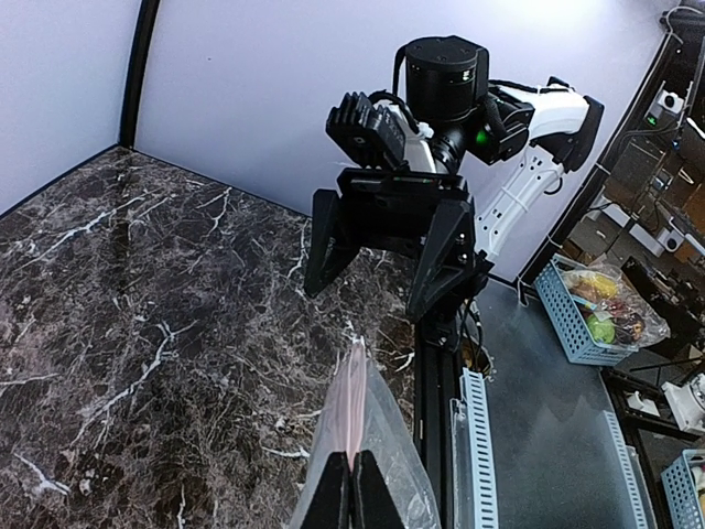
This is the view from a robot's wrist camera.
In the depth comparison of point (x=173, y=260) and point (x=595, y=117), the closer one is point (x=595, y=117).
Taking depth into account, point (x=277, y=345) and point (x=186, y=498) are 233 mm apart.
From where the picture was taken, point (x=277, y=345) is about 483 mm away.
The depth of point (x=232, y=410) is 388 mm.
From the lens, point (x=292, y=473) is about 356 mm away.
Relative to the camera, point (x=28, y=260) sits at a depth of 406 mm.
